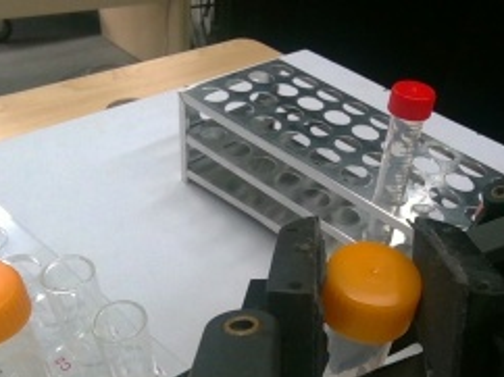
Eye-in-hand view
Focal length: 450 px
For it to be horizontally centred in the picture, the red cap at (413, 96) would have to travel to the left.
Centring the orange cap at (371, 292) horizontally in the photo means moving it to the left.
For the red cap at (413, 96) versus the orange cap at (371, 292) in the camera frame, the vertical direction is up.
